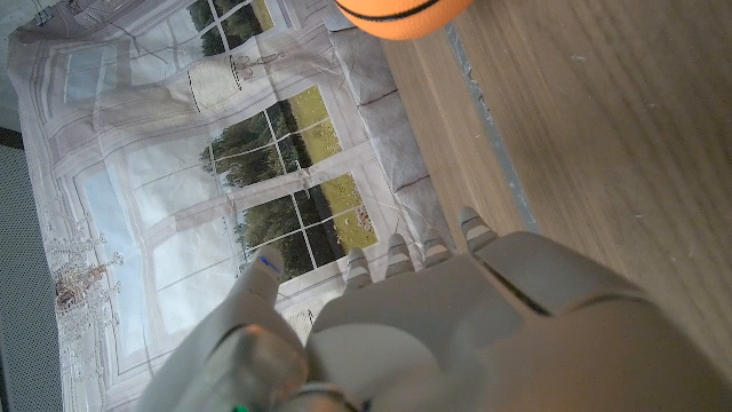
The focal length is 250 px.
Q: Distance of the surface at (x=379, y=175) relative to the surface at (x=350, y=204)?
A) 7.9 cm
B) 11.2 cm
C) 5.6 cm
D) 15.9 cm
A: A
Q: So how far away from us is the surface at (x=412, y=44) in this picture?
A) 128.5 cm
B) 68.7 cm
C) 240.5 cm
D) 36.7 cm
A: D
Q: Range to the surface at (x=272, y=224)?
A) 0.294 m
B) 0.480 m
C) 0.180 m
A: B
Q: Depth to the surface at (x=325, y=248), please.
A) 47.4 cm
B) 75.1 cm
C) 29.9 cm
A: A
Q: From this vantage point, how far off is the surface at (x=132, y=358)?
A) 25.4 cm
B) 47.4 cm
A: B
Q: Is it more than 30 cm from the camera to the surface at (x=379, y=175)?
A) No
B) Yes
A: B
